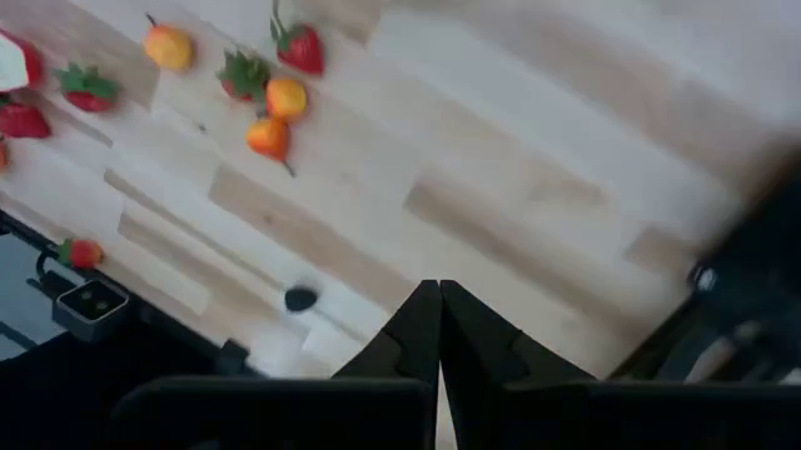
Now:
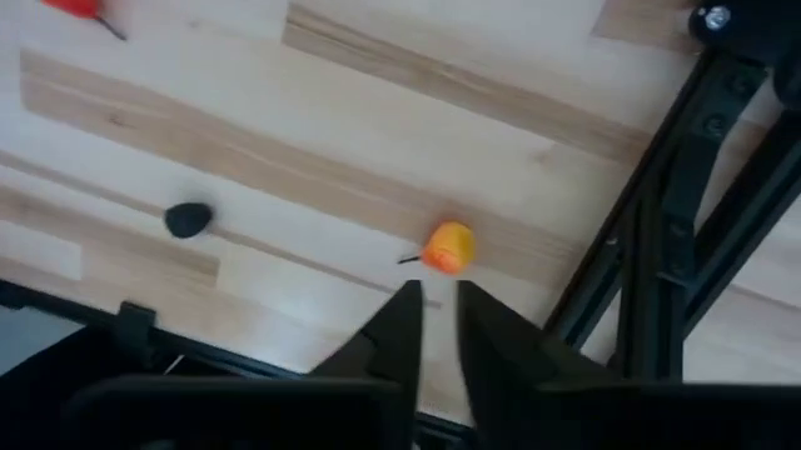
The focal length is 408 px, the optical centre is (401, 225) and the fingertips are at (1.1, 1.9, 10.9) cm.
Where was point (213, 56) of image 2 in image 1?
[353, 201]
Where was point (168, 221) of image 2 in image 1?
[286, 297]
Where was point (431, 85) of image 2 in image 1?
[497, 257]
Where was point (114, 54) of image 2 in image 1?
[285, 184]
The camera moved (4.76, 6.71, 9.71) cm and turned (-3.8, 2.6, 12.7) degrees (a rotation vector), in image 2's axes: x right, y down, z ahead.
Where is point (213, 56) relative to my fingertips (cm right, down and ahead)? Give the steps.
In image 1: (353, 201)
Lens distortion: small
Without the rotation = (353, 201) rotated by (3.8, -2.6, -12.7) degrees = (327, 187)
Disparity in y = 187 - 56 = 131 px
Pixels from centre = 187 - 225 = -38 px
Depth = (focal length * move down - pixels from centre * move ahead) / disparity = (408 * 6.71 - (-38) * 9.71) / 131 = (2737.68 - (-368.98)) / 131 = 3106.66 / 131 = 23.7 cm
Right of the camera = (x - centre x) * depth / focal length = (213 - 401) * 23.7 / 408 = -10.9 cm
Down from the camera = (y - centre y) * depth / focal length = (56 - 225) * 23.7 / 408 = -9.8 cm
From the fingertips = (right, down, depth) - fingertips = (-10.9, -9.8, 23.7) - (1.1, 1.9, 10.9) = (-12.0, -11.7, 12.8) cm
If I closed now, would that point be between the fingertips? no
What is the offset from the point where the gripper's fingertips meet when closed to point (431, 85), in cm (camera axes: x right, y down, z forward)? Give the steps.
In image 1: (497, 257)
Lens distortion: small
Without the rotation = (497, 257) rotated by (3.8, -2.6, -12.7) degrees = (479, 210)
Disparity in y = 210 - 85 = 125 px
Pixels from centre = 210 - 225 = -15 px
Depth = (focal length * move down - pixels from centre * move ahead) / disparity = (408 * 6.71 - (-15) * 9.71) / 125 = (2737.68 - (-145.65)) / 125 = 2883.33 / 125 = 23.1 cm
Right of the camera = (x - centre x) * depth / focal length = (431 - 401) * 23.1 / 408 = 1.7 cm
Down from the camera = (y - centre y) * depth / focal length = (85 - 225) * 23.1 / 408 = -7.9 cm
From the fingertips = (right, down, depth) - fingertips = (1.7, -7.9, 23.1) - (1.1, 1.9, 10.9) = (0.6, -9.8, 12.2) cm
If I closed now, would that point be between the fingertips? no
